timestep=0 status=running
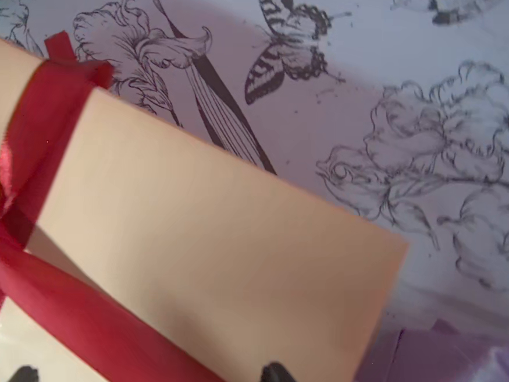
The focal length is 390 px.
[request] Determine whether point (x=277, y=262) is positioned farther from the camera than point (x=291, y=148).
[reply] No
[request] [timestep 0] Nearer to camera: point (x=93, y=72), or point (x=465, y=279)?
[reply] Point (x=93, y=72)
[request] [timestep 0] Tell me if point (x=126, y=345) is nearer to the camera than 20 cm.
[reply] Yes
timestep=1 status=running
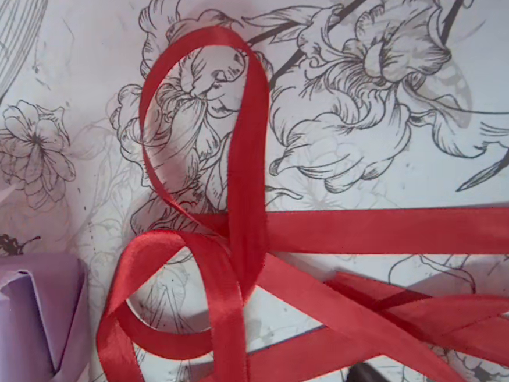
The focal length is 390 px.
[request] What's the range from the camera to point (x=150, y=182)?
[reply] Approximately 21.4 cm
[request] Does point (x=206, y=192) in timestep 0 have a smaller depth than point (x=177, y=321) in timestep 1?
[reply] Yes
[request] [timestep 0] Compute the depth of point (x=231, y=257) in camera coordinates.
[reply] Approximately 13.7 cm
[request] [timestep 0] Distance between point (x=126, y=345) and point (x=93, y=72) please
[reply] Approximately 9.7 cm
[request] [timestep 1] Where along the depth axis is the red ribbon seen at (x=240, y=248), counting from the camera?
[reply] Approximately 20.2 cm
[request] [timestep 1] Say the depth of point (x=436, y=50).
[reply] Approximately 20.9 cm
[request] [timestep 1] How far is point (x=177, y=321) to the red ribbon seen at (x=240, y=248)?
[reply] Approximately 5.5 cm
